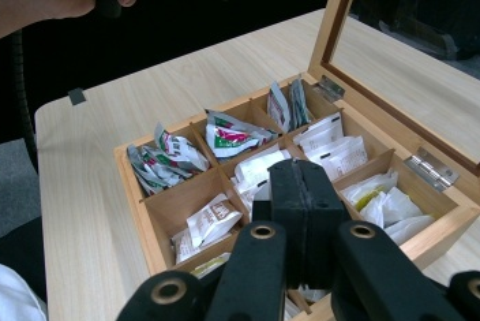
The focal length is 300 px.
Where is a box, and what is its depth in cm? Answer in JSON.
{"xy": [456, 176], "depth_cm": 23.0}
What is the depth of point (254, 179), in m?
0.26
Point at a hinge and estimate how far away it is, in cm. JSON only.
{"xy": [426, 165], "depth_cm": 24.7}
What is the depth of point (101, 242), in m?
0.31
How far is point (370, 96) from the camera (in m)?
0.29
